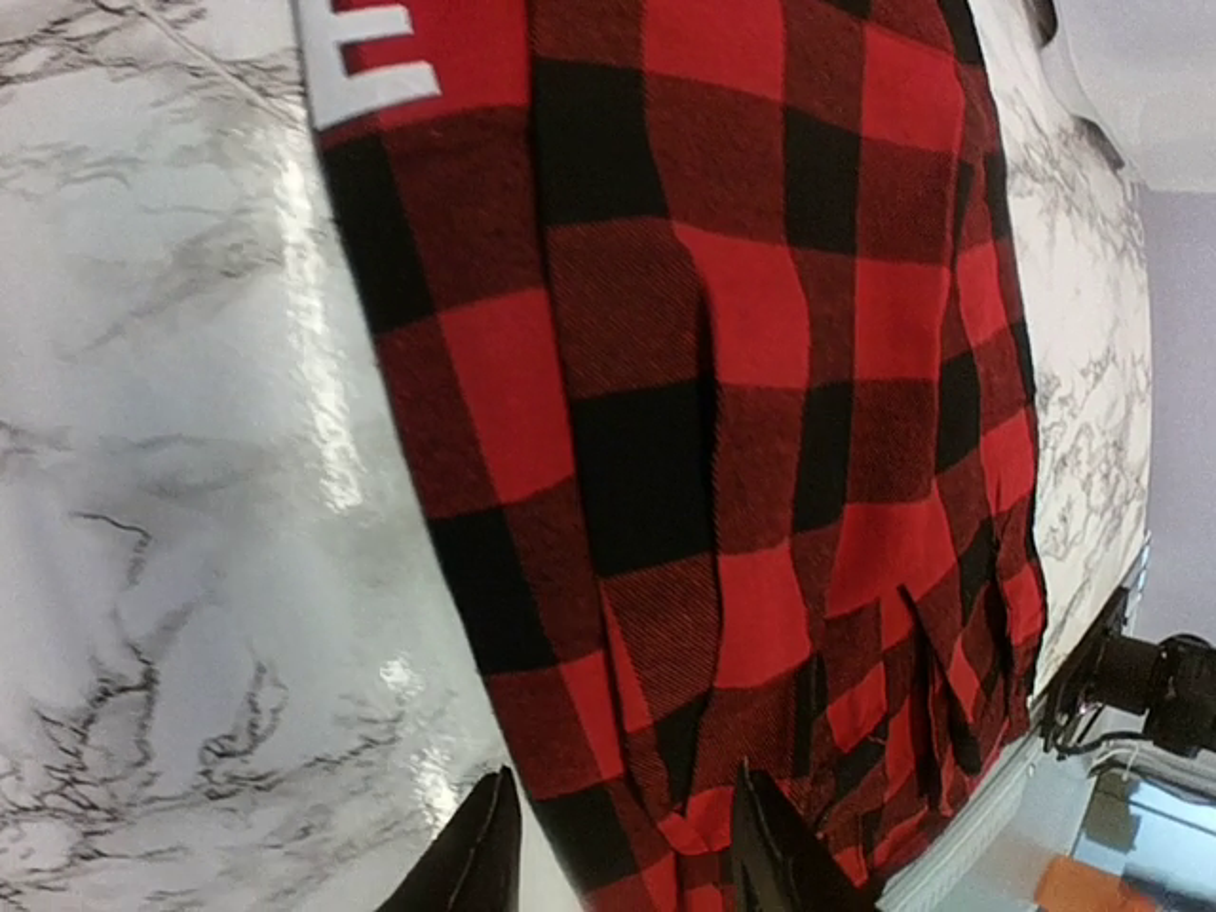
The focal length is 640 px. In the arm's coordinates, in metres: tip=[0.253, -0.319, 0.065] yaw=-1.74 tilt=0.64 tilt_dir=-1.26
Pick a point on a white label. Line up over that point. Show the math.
White label: at (339, 95)
Going straight down, the gripper lands at: (500, 683)
Gap right in the image ≈ -0.030 m
Gap up in the image ≈ 0.123 m
Image right, in the arm's axes = (cos(yaw), sin(yaw)) = (cos(-1.74), sin(-1.74)) = (-0.168, -0.986)
Image up, in the arm's axes = (-sin(yaw), cos(yaw)) = (0.986, -0.168)
Move = gap right · image right + gap up · image up = -0.030 · (-0.168, -0.986) + 0.123 · (0.986, -0.168) = (0.126, 0.009) m
Goal = tip + move = (0.253, -0.319) + (0.126, 0.009) = (0.379, -0.310) m
Length of the move = √(0.126² + 0.009²) = 0.126 m
Lined up before the move (within 0.02 m)? 0.126 ≥ 0.02, so no
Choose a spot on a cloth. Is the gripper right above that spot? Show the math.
Cloth: at (681, 251)
Going straight down, the gripper lands at: (500, 683)
Gap right in the image ≈ 0.039 m
Gap up in the image ≈ 0.092 m
Image right, in the arm's axes = (cos(yaw), sin(yaw)) = (cos(-1.74), sin(-1.74)) = (-0.168, -0.986)
Image up, in the arm's axes = (-sin(yaw), cos(yaw)) = (0.986, -0.168)
Move = gap right · image right + gap up · image up = 0.039 · (-0.168, -0.986) + 0.092 · (0.986, -0.168) = (0.084, -0.054) m
Goal = tip + move = (0.253, -0.319) + (0.084, -0.054) = (0.337, -0.373) m
Length of the move = √(0.084² + (-0.054)²) = 0.100 m
Lined up (within 0.02 m)? 0.100 ≥ 0.02, so no
